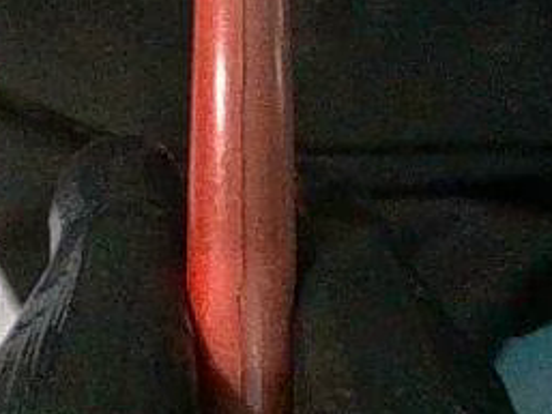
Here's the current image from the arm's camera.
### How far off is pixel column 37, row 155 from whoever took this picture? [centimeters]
17.7 centimeters or so.

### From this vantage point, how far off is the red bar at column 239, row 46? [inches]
2.9 inches from the camera.

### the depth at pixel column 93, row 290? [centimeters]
Estimated at 6.7 centimeters.

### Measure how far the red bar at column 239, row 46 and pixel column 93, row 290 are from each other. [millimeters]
About 24 millimeters.

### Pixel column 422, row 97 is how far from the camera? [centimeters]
I'd say 15.6 centimeters.

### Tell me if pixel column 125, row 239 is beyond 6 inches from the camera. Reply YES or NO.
NO

